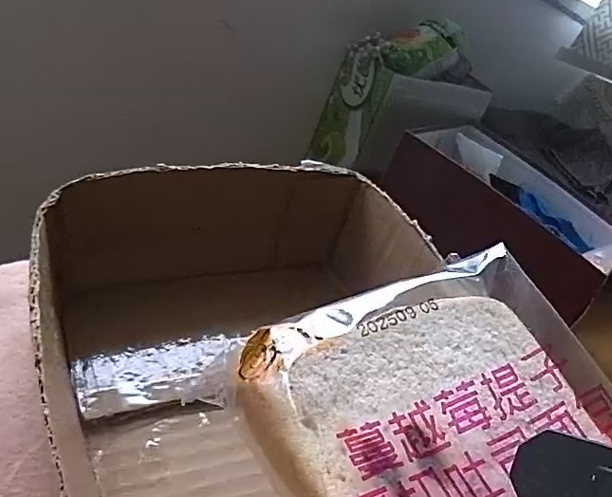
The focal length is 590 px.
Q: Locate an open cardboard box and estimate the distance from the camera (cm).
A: [190, 474], 21 centimetres
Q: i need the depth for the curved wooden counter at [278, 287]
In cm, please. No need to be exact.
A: I can't answer that: there isn't a curved wooden counter in the photo.
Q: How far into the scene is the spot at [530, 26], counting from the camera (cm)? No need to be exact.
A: Depth: 91 centimetres.
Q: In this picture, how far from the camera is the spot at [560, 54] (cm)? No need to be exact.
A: Maybe 92 centimetres.
